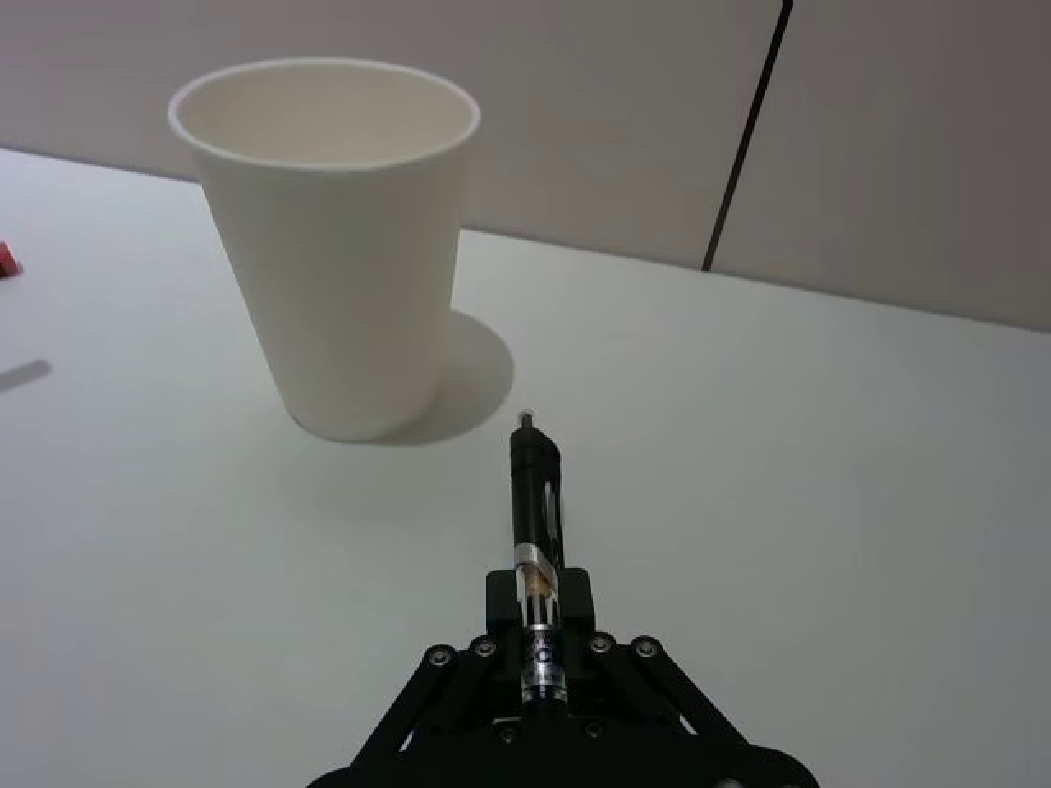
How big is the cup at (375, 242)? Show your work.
Actual span: about 12.8 cm
Edges: (301, 60), (436, 393)
Apparent span = sqrt((436 - 301)^2 + (393 - 60)^2) = 359 px
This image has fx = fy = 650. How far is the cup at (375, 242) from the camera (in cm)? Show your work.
Depth = focal length * actual span / apparent span = 650 * 12.8 / 359 = 23.2 cm
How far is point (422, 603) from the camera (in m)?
0.21
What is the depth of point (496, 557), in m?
0.22
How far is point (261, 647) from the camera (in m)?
0.19
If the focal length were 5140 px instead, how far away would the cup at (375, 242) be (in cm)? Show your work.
Depth = focal length * actual span / apparent span = 5140 * 12.8 / 359 = 183.3 cm
